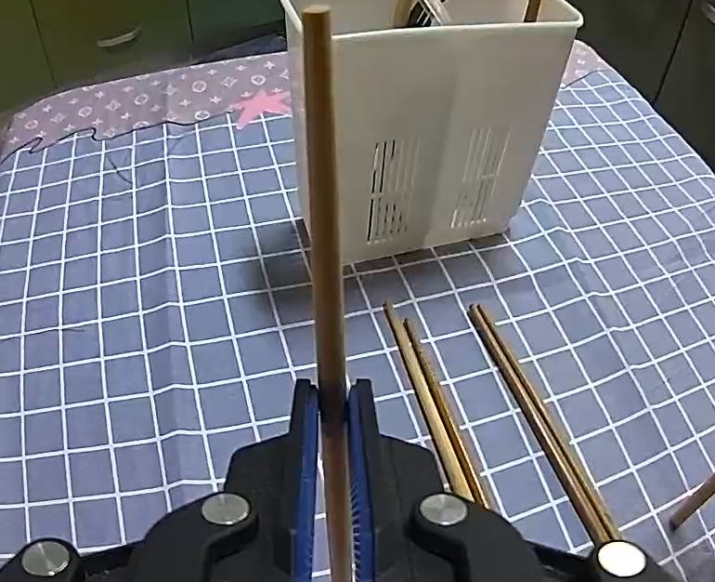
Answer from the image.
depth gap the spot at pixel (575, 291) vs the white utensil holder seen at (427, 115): 7.7cm
